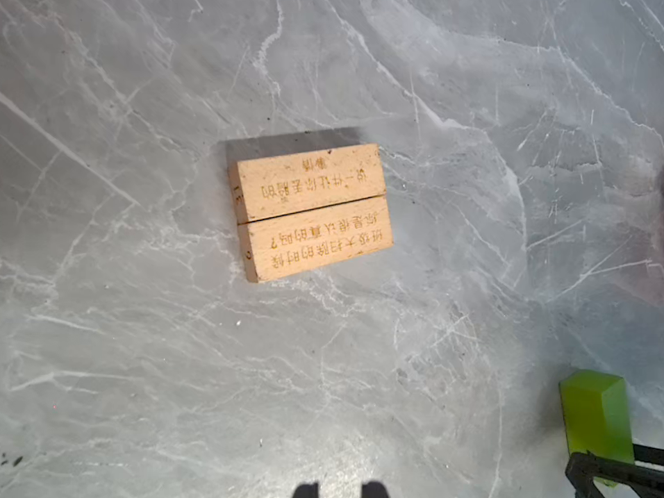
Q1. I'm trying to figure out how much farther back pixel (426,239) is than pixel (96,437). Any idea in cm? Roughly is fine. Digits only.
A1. 8

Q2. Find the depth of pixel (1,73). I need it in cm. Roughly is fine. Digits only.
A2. 17

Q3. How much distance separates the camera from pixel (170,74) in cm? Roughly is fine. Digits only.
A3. 20

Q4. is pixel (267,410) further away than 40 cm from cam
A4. no

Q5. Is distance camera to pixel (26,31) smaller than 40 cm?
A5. yes

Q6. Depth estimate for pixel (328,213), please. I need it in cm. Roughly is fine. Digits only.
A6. 22

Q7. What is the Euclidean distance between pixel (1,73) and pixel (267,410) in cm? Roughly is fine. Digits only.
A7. 16

